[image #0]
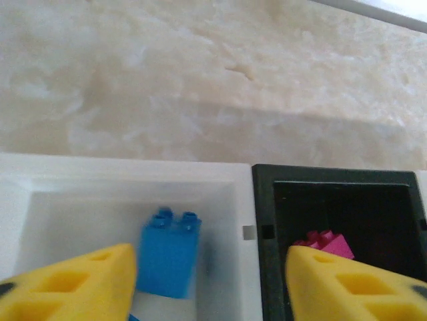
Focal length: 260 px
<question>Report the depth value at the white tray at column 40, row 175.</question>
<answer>10.8 centimetres</answer>
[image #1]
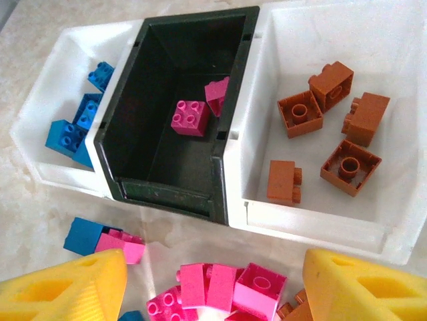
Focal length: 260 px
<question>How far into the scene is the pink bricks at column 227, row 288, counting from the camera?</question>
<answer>19.3 centimetres</answer>
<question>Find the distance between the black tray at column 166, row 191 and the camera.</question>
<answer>22.6 centimetres</answer>
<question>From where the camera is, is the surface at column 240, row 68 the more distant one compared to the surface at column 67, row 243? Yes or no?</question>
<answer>No</answer>
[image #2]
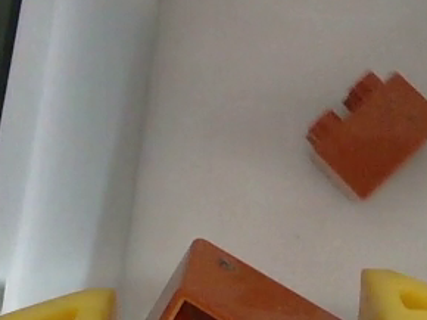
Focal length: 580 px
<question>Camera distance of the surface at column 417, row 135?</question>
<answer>15.4 centimetres</answer>
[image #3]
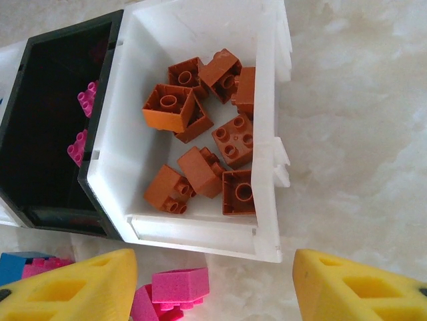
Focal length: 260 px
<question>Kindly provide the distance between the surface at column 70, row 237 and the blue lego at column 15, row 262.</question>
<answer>5.0 centimetres</answer>
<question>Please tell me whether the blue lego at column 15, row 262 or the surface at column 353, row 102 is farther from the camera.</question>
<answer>The blue lego at column 15, row 262</answer>
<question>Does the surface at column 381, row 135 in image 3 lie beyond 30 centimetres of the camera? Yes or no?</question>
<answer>No</answer>
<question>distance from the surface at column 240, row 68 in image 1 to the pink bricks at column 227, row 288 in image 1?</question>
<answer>16.6 centimetres</answer>
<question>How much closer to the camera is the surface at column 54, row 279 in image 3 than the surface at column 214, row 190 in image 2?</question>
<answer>12.2 centimetres</answer>
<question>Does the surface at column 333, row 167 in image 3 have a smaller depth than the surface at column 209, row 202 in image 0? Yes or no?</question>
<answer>No</answer>
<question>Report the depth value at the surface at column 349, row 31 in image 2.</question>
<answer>19.0 centimetres</answer>
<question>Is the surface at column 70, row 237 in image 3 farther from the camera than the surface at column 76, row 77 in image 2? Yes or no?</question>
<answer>Yes</answer>
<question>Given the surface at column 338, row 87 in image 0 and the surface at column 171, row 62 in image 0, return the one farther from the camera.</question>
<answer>The surface at column 338, row 87 in image 0</answer>
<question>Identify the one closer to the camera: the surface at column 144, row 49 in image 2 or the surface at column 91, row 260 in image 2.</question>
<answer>The surface at column 91, row 260 in image 2</answer>
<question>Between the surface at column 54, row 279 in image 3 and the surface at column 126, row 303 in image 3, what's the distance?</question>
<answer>2.5 centimetres</answer>
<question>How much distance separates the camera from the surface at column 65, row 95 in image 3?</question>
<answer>27.3 centimetres</answer>
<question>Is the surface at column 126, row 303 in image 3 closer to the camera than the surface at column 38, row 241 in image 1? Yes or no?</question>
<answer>Yes</answer>
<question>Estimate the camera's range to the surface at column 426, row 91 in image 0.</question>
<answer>32.9 centimetres</answer>
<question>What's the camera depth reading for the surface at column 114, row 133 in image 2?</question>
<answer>16.5 centimetres</answer>
